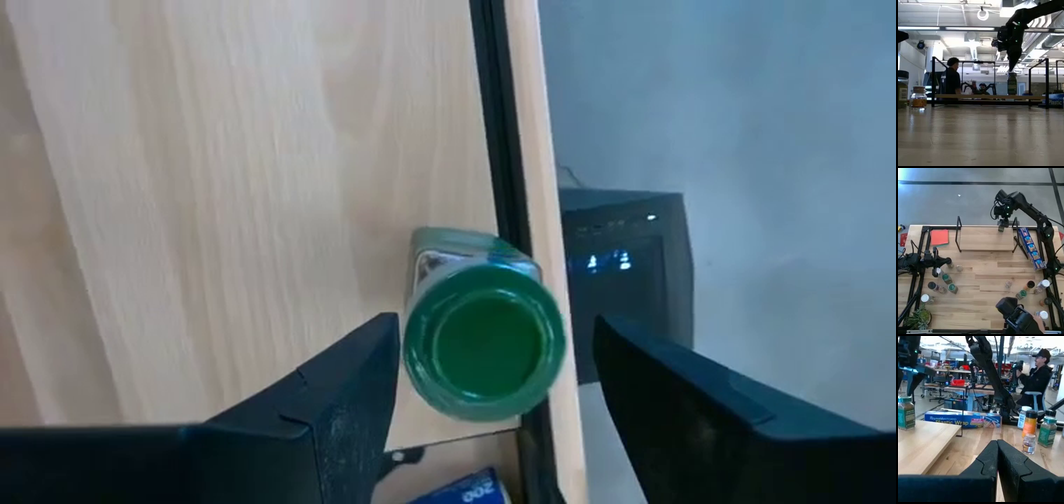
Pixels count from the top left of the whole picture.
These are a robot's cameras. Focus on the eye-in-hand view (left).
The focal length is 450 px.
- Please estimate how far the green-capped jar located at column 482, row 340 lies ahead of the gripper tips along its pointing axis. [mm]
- Looks like 6 millimeters.
